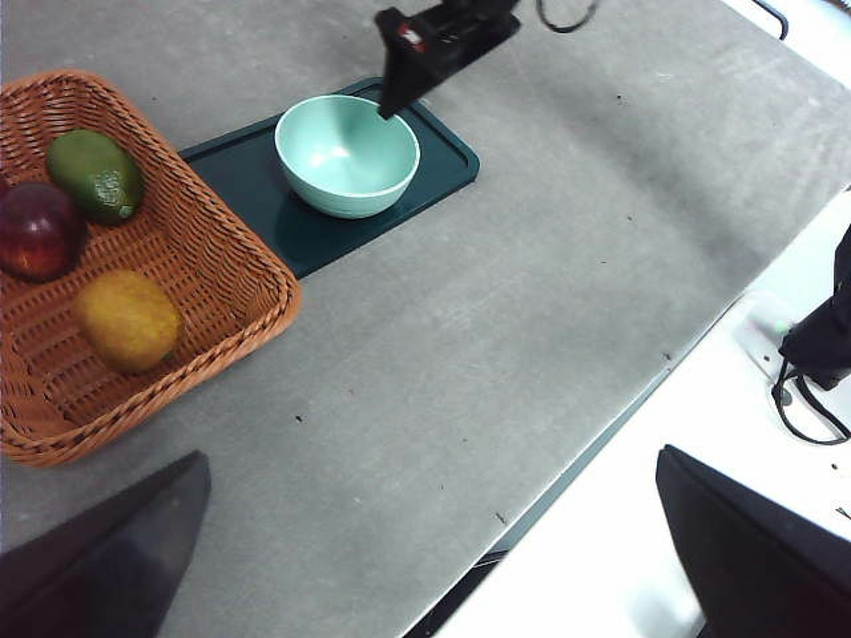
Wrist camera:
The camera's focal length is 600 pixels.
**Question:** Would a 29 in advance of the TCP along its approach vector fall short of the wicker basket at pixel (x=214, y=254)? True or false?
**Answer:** False.

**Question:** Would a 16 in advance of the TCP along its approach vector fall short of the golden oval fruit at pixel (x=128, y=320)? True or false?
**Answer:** False.

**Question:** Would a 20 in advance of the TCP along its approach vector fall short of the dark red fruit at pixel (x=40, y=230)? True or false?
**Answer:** False.

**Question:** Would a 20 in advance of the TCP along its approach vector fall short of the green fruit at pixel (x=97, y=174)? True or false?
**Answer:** False.

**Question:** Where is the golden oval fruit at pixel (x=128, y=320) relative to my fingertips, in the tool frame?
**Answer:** Left 7.7 in, down 2.5 in and forward 10.1 in.

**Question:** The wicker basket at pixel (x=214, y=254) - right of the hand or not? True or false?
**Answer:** False.

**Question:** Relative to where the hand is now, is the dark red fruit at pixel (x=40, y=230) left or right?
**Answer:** Left.

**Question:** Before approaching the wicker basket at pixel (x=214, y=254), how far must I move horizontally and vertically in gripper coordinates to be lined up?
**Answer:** Left 6.5 in and down 1.6 in.

